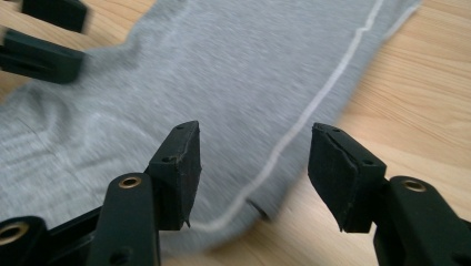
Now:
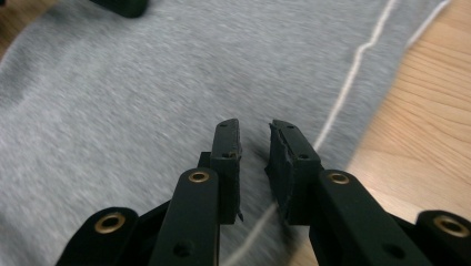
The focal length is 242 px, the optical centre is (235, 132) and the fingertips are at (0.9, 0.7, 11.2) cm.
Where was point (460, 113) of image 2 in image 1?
[416, 90]
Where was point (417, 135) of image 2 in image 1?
[385, 103]
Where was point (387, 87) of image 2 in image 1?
[363, 74]
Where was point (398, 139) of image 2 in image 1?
[373, 106]
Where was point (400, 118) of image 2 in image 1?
[373, 93]
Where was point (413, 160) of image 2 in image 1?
[385, 119]
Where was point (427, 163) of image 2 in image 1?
[394, 120]
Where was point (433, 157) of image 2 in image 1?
[398, 117]
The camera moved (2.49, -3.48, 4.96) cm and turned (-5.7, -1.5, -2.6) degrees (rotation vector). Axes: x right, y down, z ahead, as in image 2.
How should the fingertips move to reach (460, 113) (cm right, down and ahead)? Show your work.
In image 1: (416, 90)
Lens distortion: small
Corrected for the turn = (416, 90) rotated by (5.7, 1.5, 2.6) degrees = (432, 72)
Parallax in y = 72 - 113 = -41 px
Pixels from centre = 72 - 132 = -60 px
Depth = (focal length * move down - pixels from centre * move ahead) / parallax = (242 * (-3.48) - (-60) * 4.96) / (-41) = (-842.16 - (-297.6)) / (-41) = -544.56 / (-41) = 13.3 cm
Right of the camera = (x - centre x) * depth / focal length = (460 - 235) * 13.3 / 242 = 12.4 cm
Down from the camera = (y - centre y) * depth / focal length = (113 - 132) * 13.3 / 242 = -1.0 cm
Offset = (right, down, depth) - fingertips = (12.4, -1.0, 13.3) - (0.9, 0.7, 11.2) = (11.5, -1.7, 2.1) cm
Is that point where the fingertips would close? no
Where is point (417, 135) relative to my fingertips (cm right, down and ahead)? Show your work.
In image 1: (385, 103)
Lens distortion: small
Corrected for the turn = (385, 103) rotated by (5.7, 1.5, 2.6) degrees = (398, 85)
Parallax in y = 85 - 135 = -50 px
Pixels from centre = 85 - 132 = -47 px
Depth = (focal length * move down - pixels from centre * move ahead) / parallax = (242 * (-3.48) - (-47) * 4.96) / (-50) = (-842.16 - (-233.12)) / (-50) = -609.04 / (-50) = 12.2 cm
Right of the camera = (x - centre x) * depth / focal length = (417 - 235) * 12.2 / 242 = 9.2 cm
Down from the camera = (y - centre y) * depth / focal length = (135 - 132) * 12.2 / 242 = 0.2 cm
Offset = (right, down, depth) - fingertips = (9.2, 0.2, 12.2) - (0.9, 0.7, 11.2) = (8.3, -0.5, 1.0) cm
Is that point where the fingertips would close? no
